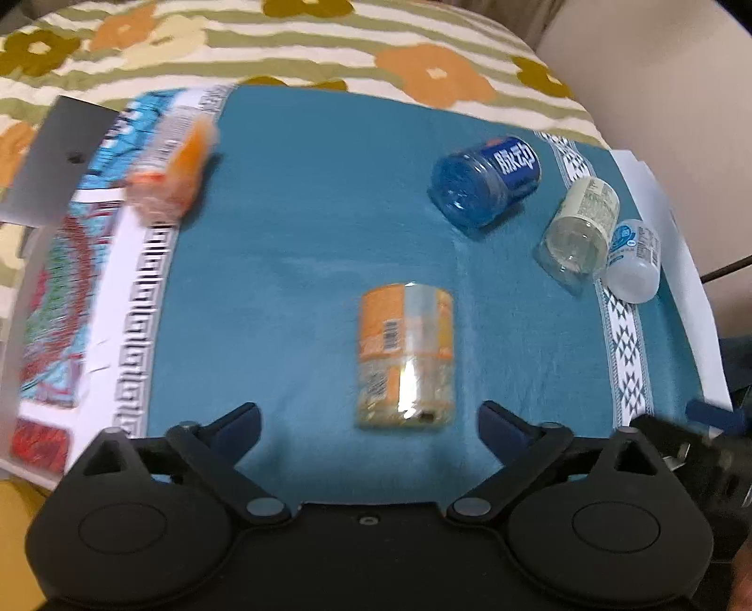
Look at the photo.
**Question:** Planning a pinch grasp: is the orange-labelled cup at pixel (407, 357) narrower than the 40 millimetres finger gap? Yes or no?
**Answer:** No

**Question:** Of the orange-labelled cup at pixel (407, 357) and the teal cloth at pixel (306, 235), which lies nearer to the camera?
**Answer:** orange-labelled cup

